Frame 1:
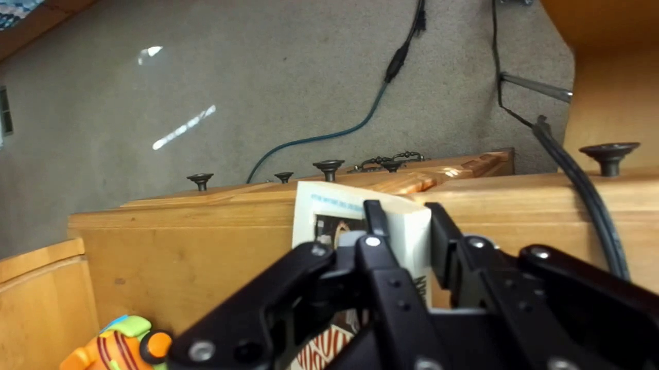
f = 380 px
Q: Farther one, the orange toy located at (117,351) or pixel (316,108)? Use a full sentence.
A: When the orange toy located at (117,351) and pixel (316,108) are compared by camera distance, the farther is pixel (316,108).
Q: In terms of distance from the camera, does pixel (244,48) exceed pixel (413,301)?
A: yep
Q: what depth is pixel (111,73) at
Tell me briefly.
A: From the lens, pixel (111,73) is about 5.5 feet away.
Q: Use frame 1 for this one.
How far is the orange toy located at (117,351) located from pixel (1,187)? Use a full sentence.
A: The straight-line distance between the orange toy located at (117,351) and pixel (1,187) is 10.0 feet.
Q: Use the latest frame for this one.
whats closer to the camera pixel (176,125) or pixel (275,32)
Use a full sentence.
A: Out of pixel (176,125) and pixel (275,32), closest to the camera is pixel (275,32).
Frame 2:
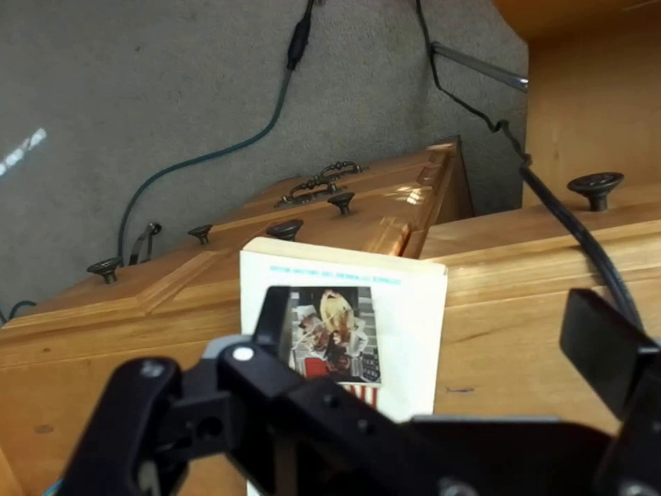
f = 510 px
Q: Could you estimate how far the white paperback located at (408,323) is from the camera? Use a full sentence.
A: From where the picture was taken, the white paperback located at (408,323) is about 0.8 feet away.
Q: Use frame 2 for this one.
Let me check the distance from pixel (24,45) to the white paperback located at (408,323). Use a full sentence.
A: The vector from pixel (24,45) to the white paperback located at (408,323) has a length of 4.3 feet.
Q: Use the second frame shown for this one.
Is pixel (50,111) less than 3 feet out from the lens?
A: nope
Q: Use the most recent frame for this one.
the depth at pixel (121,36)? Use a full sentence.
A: The distance from the camera to pixel (121,36) comes out to 3.6 feet.
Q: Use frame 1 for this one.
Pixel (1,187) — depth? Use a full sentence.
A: Seen from the camera, pixel (1,187) lies at a depth of 8.4 feet.
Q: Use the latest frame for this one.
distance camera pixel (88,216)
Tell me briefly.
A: The image puts pixel (88,216) at a depth of 4.3 feet.
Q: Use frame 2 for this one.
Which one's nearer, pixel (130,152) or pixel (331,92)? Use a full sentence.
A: Measured from the camera, the closer of pixel (130,152) and pixel (331,92) is pixel (331,92).
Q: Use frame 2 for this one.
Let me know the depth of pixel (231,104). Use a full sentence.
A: From where the picture was taken, pixel (231,104) is about 3.5 feet away.
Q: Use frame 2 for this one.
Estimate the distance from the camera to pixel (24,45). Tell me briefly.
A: The range from the camera to pixel (24,45) is 3.9 feet.
